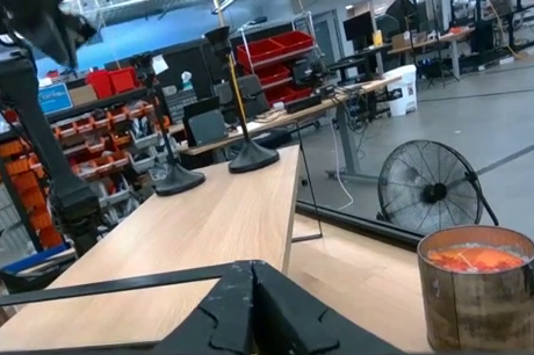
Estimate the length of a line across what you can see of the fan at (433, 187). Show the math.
Physical size ≈ 45.9 cm
Opposite edges: (379, 187), (480, 187)
Size in pixels = 480 − 379 = 101 px
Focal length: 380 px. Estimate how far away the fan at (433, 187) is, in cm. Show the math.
Depth = focal length × physical size / size in pixels = 380 × 45.9 / 101 = 172.7 cm
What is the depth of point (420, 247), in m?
0.311
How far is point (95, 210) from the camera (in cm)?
72.6
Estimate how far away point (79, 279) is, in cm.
31.6
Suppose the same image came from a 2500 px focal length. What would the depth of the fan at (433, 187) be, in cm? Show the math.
Depth = focal length × physical size / size in pixels = 2500 × 45.9 / 101 = 1136.1 cm
